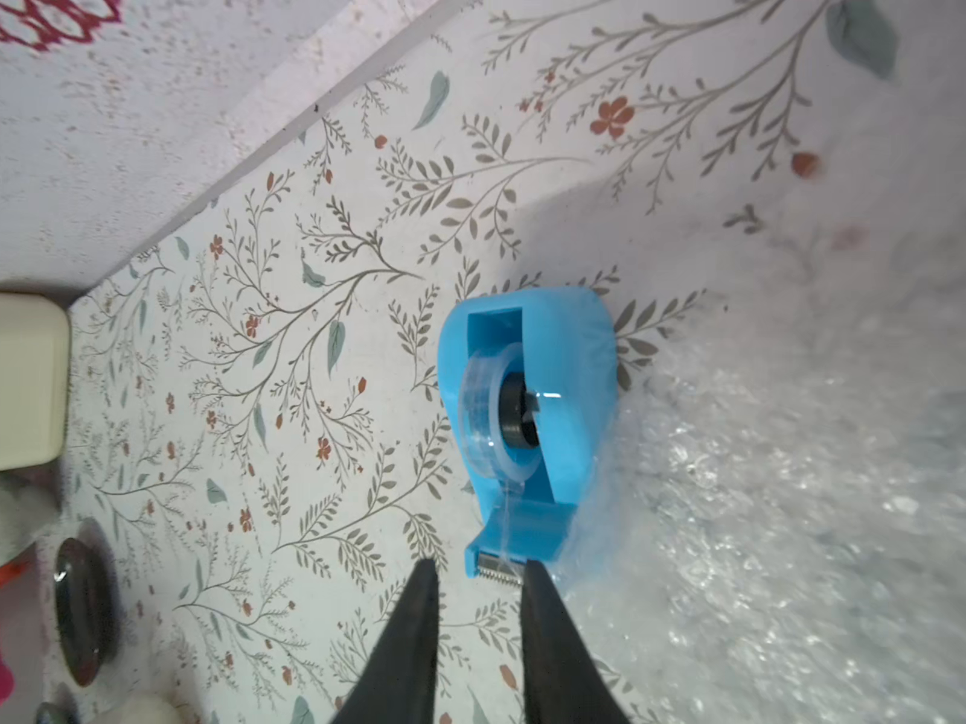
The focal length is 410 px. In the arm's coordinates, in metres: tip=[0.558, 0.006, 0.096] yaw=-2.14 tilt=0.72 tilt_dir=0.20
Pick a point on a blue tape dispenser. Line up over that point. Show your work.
Blue tape dispenser: at (526, 368)
Spot straight below the gripper: (558, 519)
Offset right in the picture ≈ -0.004 m
Offset up in the picture ≈ 0.047 m
Picture right, in the arm's axes = (cos(yaw), sin(yaw)) = (cos(-2.14), sin(-2.14)) = (-0.539, -0.842)
Picture up, in the arm's axes = (-sin(yaw), cos(yaw)) = (0.842, -0.539)
Move = offset right × picture right + offset up × picture up = -0.004 × (-0.539, -0.842) + 0.047 × (0.842, -0.539) = (0.042, -0.022) m
New position = tip + move = (0.558, 0.006) + (0.042, -0.022) = (0.600, -0.016) m
Length of the move = √(0.042² + (-0.022)²) = 0.047 m
Lined up to begin with (within 0.02 m)? 0.047 ≥ 0.02, so no
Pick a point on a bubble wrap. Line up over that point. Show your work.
Bubble wrap: at (811, 564)
Spot straight below the gripper: (558, 519)
Offset right in the picture ≈ 0.071 m
Offset up in the picture ≈ -0.008 m
Picture right, in the arm's axes = (cos(yaw), sin(yaw)) = (cos(-2.14), sin(-2.14)) = (-0.539, -0.842)
Picture up, in the arm's axes = (-sin(yaw), cos(yaw)) = (0.842, -0.539)
Move = offset right × picture right + offset up × picture up = 0.071 × (-0.539, -0.842) + (-0.008) × (0.842, -0.539) = (-0.045, -0.055) m
New position = tip + move = (0.558, 0.006) + (-0.045, -0.055) = (0.513, -0.049) m
Length of the move = √((-0.045)² + (-0.055)²) = 0.071 m
Lined up to begin with (within 0.02 m)? 0.071 ≥ 0.02, so no
